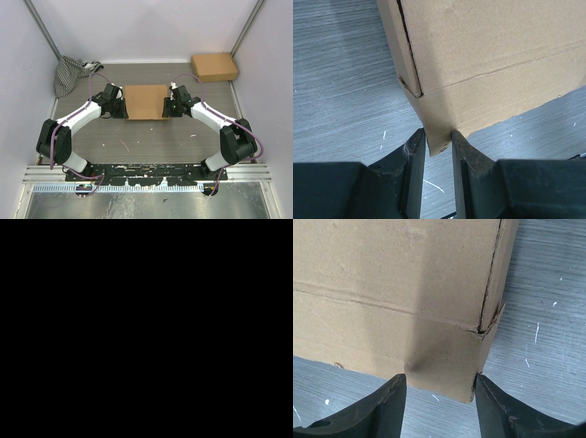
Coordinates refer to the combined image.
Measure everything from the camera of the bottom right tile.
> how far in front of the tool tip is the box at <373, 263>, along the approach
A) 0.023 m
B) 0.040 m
B) 0.040 m
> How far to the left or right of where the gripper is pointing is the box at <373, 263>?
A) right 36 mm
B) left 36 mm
B) left 36 mm
